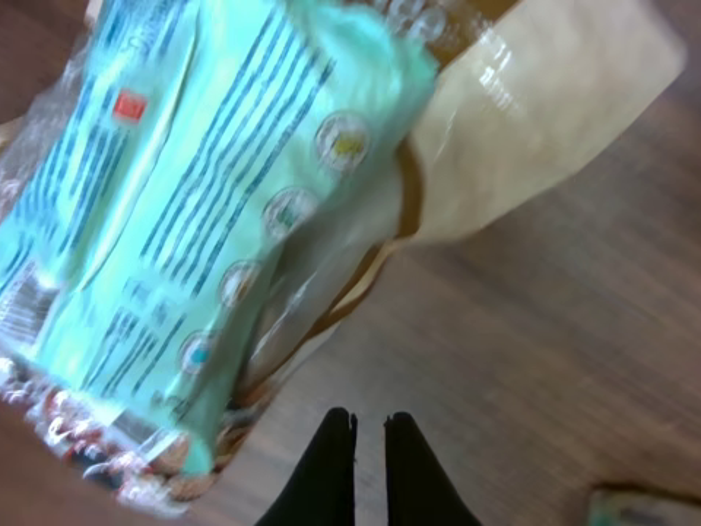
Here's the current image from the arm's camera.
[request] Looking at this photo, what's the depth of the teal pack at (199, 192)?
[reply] ~0.108 metres
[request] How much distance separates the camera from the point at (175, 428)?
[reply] ~0.122 metres
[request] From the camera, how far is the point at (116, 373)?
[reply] ~0.120 metres
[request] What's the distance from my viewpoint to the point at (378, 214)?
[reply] ~0.125 metres
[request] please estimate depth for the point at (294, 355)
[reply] ~0.145 metres
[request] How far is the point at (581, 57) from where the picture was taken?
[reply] ~0.117 metres
